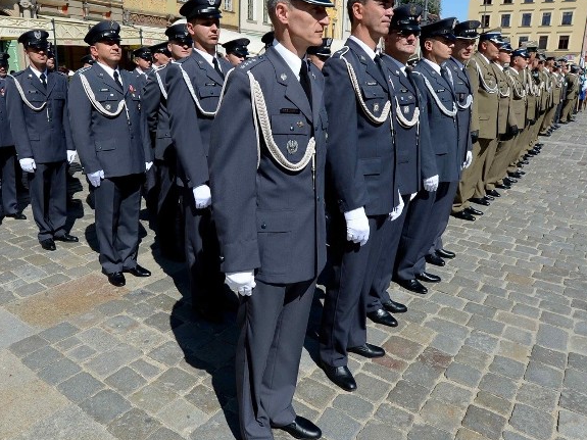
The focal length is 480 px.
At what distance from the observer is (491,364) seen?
3.47 m

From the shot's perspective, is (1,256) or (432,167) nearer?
(432,167)

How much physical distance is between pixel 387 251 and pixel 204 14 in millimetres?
2400

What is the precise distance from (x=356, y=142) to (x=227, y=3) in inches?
1156

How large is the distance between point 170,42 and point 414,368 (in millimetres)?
4217

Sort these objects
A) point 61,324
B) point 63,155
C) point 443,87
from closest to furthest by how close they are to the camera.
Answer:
1. point 61,324
2. point 443,87
3. point 63,155

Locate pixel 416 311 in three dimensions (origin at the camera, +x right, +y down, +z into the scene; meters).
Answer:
(1.07, 0.79, 4.20)

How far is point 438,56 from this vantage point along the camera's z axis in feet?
15.5

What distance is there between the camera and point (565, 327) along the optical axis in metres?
4.01

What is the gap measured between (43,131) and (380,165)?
13.3 ft

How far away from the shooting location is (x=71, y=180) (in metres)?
8.04

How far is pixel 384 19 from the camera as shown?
2.92 meters

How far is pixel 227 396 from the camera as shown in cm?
305

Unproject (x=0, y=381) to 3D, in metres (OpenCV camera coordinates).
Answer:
(-1.88, 1.03, 3.16)

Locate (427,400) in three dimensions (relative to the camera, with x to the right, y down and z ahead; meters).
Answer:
(0.85, 1.13, 3.07)

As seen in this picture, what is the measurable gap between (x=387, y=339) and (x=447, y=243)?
251cm

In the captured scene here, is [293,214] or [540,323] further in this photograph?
[540,323]

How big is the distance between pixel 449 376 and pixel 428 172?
5.59ft

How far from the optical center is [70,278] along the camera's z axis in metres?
4.70

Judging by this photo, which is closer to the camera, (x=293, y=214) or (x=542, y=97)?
(x=293, y=214)

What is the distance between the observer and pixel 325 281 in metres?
4.82

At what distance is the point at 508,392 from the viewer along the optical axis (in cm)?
317

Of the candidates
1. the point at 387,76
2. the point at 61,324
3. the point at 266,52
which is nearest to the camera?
the point at 266,52
